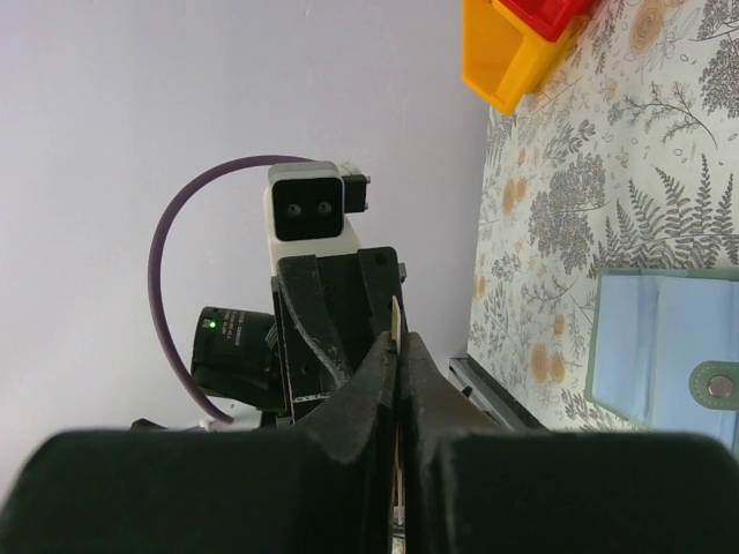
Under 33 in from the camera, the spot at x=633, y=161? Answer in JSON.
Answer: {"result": true}
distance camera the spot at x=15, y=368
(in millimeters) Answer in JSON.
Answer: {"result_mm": 796}
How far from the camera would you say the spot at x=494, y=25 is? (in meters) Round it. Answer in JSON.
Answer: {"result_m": 0.56}
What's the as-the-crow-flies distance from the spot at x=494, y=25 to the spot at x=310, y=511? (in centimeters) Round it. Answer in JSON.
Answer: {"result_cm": 63}
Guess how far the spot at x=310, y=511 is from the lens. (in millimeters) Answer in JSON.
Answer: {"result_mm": 34}
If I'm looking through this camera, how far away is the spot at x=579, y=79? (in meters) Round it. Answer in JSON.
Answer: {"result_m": 0.44}
